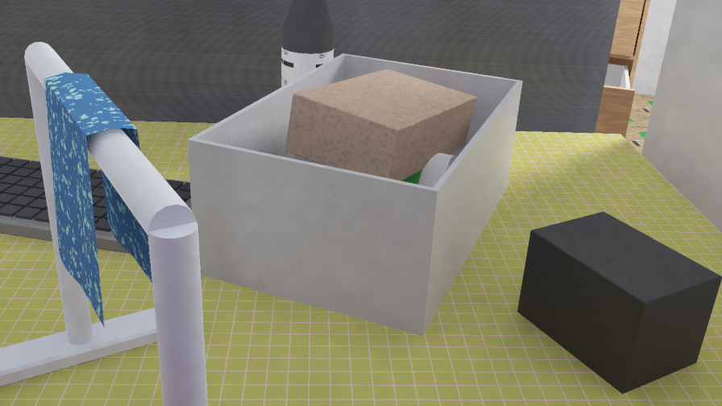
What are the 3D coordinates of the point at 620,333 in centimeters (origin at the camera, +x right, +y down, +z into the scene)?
(17.4, 8.8, 50.0)

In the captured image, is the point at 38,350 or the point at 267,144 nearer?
the point at 38,350

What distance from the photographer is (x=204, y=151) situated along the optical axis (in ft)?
1.863

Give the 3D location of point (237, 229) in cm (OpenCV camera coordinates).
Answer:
(-9.7, 2.1, 58.6)

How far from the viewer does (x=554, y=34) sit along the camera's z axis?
103.6cm

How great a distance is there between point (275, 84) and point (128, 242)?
27.25 inches

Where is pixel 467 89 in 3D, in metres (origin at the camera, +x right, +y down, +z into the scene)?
(0.112, -0.119, 0.779)

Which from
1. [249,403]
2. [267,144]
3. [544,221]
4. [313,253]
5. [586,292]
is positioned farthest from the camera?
[544,221]

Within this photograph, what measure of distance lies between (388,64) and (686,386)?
1.450 feet

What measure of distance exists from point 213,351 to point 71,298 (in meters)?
0.103

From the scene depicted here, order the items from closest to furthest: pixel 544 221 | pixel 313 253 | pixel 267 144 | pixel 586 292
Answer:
pixel 586 292, pixel 313 253, pixel 267 144, pixel 544 221

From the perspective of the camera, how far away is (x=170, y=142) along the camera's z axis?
883mm

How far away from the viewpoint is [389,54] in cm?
103.6

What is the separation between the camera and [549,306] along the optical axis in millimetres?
557

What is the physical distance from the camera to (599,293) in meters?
0.510

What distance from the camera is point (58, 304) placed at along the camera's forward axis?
57.3cm

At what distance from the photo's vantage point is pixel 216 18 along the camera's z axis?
100.2 cm

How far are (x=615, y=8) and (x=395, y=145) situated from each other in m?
0.585

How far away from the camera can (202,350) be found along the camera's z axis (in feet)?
0.894

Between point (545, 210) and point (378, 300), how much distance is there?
27.6 cm

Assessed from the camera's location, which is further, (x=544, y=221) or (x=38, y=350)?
(x=544, y=221)

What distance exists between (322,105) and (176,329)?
0.377m
